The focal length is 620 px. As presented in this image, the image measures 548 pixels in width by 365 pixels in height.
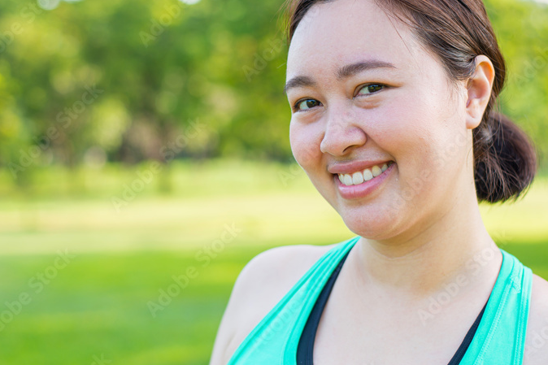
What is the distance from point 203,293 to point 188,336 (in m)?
2.31

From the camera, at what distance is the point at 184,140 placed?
3373 cm

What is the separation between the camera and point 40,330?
777 centimetres

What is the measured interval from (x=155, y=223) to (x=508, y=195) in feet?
60.8

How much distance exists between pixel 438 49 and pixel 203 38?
27.9m

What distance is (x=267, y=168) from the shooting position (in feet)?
158

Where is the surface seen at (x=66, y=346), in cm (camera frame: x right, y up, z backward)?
(-239, -189, -712)

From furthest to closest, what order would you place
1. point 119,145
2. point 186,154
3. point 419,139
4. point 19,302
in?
point 186,154 > point 119,145 > point 19,302 > point 419,139

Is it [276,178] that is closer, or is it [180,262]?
[180,262]

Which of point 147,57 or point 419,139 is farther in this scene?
point 147,57

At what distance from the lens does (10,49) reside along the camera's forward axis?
2991cm

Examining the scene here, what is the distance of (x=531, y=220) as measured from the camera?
61.5ft

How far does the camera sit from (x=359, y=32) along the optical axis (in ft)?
4.45

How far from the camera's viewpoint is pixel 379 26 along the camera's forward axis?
135 cm

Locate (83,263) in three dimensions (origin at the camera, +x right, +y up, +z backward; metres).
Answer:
(-3.84, -1.64, -12.40)

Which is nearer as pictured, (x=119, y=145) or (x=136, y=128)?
(x=136, y=128)

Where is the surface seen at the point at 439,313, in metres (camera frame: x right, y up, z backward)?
(0.37, -0.30, -1.45)

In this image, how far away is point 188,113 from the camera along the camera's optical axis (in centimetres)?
2997

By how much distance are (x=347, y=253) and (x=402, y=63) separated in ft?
1.98

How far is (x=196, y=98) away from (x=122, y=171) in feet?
49.2

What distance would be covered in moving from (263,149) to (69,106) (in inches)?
549

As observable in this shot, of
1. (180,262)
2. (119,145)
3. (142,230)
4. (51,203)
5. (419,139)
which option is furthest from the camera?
(119,145)

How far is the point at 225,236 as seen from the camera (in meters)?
16.3
